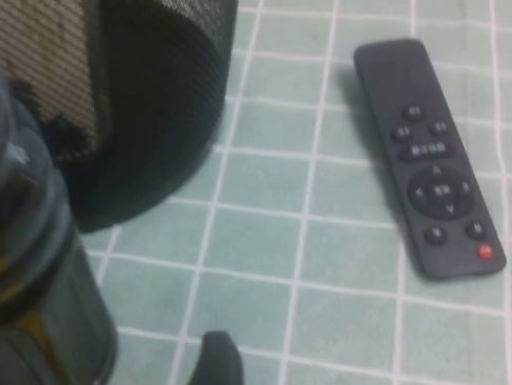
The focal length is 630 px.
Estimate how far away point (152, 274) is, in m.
0.333
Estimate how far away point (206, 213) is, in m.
0.351
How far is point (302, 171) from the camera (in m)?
0.360
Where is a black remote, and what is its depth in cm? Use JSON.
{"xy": [450, 225], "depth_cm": 31.9}
